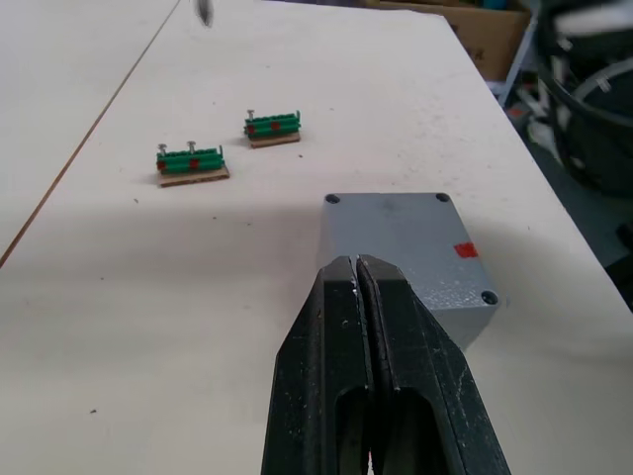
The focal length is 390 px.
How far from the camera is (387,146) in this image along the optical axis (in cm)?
34.0

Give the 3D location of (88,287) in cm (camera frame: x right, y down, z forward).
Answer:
(-13.1, 2.9, 22.0)

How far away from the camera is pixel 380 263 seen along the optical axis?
0.283 feet

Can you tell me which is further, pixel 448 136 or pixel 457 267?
pixel 448 136

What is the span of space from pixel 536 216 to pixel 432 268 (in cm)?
16.1

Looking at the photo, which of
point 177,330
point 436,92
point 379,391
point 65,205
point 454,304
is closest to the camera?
point 379,391

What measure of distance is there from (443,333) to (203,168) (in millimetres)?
253

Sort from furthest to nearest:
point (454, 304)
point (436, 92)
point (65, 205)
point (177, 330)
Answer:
point (436, 92)
point (65, 205)
point (177, 330)
point (454, 304)

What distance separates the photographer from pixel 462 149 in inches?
13.73

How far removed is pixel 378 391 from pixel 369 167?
269 mm

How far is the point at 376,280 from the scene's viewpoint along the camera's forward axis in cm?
7.8

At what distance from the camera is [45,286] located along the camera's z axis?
0.219m

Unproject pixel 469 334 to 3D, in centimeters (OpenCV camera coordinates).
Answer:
(7.2, 4.7, 18.4)

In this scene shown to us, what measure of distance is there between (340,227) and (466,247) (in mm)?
63

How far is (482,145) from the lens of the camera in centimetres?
35.6

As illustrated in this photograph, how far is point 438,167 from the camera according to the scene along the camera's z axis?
327 mm

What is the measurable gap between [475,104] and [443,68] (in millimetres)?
80

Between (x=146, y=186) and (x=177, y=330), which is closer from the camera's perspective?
(x=177, y=330)

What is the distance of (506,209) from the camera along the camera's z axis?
0.974ft

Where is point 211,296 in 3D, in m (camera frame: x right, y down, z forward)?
(-0.061, 0.034, 0.222)

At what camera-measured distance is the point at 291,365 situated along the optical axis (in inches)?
2.54

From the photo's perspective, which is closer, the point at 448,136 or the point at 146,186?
the point at 146,186
